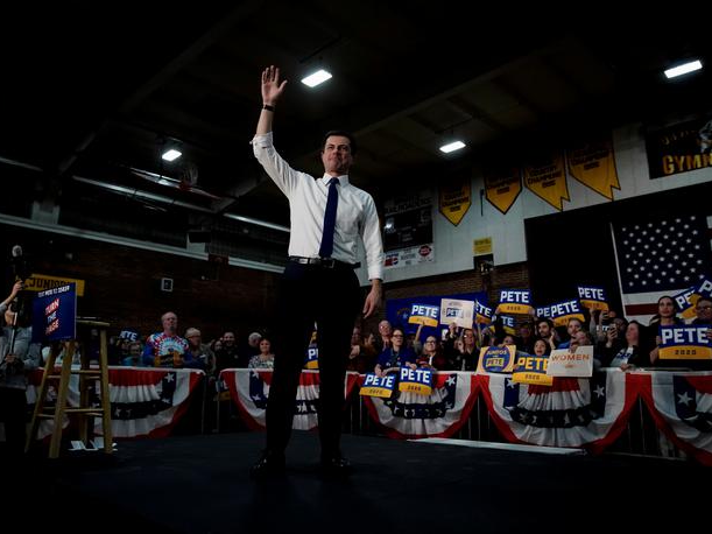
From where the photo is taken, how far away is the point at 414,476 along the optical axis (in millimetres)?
2011

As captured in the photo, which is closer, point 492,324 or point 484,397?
point 484,397

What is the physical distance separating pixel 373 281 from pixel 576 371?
322cm

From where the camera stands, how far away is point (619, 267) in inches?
352

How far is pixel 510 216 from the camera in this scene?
407 inches

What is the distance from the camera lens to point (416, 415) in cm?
572

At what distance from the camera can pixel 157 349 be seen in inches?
254

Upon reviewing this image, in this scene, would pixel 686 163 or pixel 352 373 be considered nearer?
pixel 352 373

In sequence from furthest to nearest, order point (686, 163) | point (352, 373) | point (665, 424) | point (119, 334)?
point (119, 334) → point (686, 163) → point (352, 373) → point (665, 424)

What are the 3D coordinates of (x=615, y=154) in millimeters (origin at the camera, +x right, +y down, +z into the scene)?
(4900, -2123, 9108)

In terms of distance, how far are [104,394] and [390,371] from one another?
3.64 m

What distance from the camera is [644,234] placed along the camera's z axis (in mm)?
8808

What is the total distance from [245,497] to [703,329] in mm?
4301

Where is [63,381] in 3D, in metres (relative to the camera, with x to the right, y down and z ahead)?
(-1.68, 0.66, 2.74)

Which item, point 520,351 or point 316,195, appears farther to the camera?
point 520,351

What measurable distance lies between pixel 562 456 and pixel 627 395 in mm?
2203

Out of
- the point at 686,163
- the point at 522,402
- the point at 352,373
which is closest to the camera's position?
the point at 522,402

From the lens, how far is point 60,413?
8.45ft

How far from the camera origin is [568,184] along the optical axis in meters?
9.62

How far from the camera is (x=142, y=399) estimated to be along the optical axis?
218 inches

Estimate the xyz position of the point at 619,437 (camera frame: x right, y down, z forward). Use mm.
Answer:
(2475, 1603, 4539)

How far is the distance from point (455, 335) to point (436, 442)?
345 centimetres

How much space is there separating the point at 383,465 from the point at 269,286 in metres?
11.8
